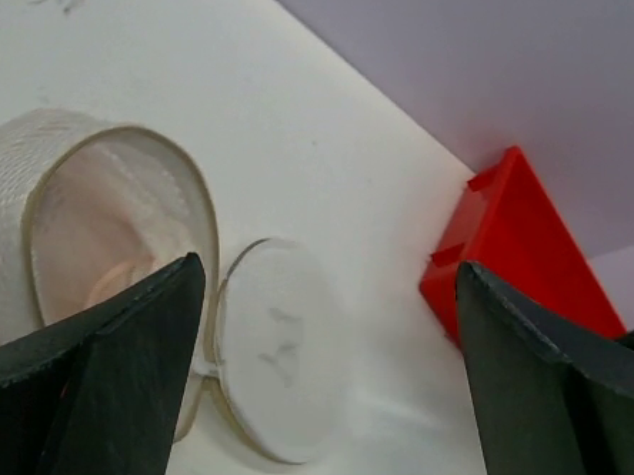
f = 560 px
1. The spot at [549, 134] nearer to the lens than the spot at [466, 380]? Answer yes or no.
No.
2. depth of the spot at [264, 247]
46.4 cm.
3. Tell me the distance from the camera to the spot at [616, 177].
78.8 cm.
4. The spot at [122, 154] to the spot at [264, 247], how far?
20.0 cm.
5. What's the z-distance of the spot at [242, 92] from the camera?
50.3 cm.
